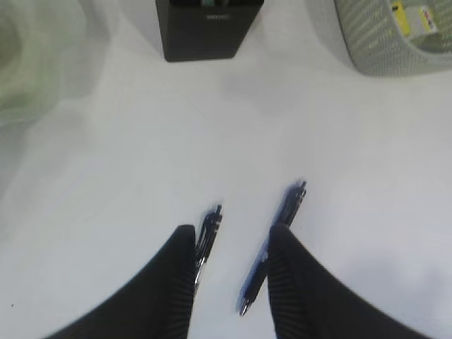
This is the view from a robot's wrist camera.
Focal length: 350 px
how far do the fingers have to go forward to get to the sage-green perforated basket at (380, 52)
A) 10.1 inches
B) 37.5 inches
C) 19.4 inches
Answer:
A
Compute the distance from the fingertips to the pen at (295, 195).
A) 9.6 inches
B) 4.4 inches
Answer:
A
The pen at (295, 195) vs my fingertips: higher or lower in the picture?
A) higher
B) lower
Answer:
A
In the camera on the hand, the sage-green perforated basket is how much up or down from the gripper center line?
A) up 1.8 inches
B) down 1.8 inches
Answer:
A
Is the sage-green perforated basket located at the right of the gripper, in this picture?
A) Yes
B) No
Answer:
A
